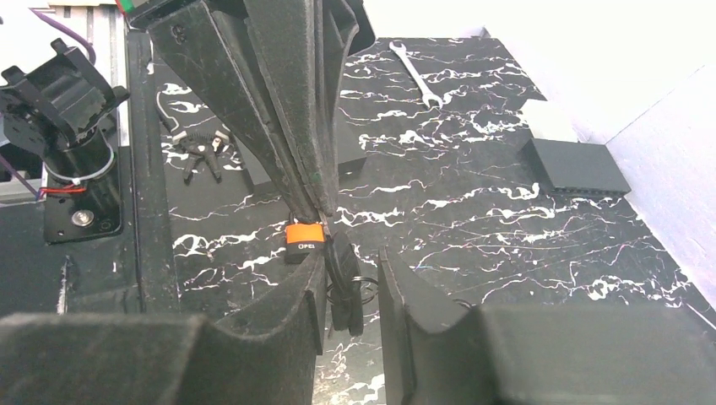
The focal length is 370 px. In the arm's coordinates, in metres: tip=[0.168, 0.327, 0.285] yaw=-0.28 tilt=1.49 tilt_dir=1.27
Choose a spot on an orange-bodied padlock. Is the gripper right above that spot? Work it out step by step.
Orange-bodied padlock: pixel (304, 234)
Going straight down, the gripper lands at: (292, 378)
Gap right in the picture ≈ -0.002 m
Gap up in the picture ≈ 0.148 m
Picture right, in the arm's axes = (cos(yaw), sin(yaw)) = (cos(-0.28), sin(-0.28)) = (0.961, -0.276)
Picture up, in the arm's axes = (-sin(yaw), cos(yaw)) = (0.276, 0.961)
Move = gap right × picture right + gap up × picture up = -0.002 × (0.961, -0.276) + 0.148 × (0.276, 0.961) = (0.039, 0.143) m
Target = tip + move = (0.168, 0.327) + (0.039, 0.143) = (0.207, 0.470) m
Distance to move = √(0.039² + 0.143²) = 0.148 m
Lined up (within 0.02 m)? 0.148 ≥ 0.02, so no
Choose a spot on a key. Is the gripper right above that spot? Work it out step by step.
Key: pixel (341, 259)
Going straight down, the gripper lands at: (292, 378)
Gap right in the picture ≈ -0.008 m (as if seen from straight overhead; perspective puts the point's pixel right of the landing spot)
Gap up in the picture ≈ -0.012 m (as if seen from straight overhead; perspective puts the point's pixel above the landing spot)
Picture right, in the arm's axes = (cos(yaw), sin(yaw)) = (cos(-0.28), sin(-0.28)) = (0.961, -0.276)
Picture up, in the arm's axes = (-sin(yaw), cos(yaw)) = (0.276, 0.961)
Move = gap right × picture right + gap up × picture up = -0.008 × (0.961, -0.276) + (-0.012) × (0.276, 0.961) = (-0.011, -0.009) m
Target = tip + move = (0.168, 0.327) + (-0.011, -0.009) = (0.157, 0.318) m
Distance to move = √((-0.011)² + (-0.009)²) = 0.014 m
Lined up (within 0.02 m)? 0.014 < 0.02, so yes
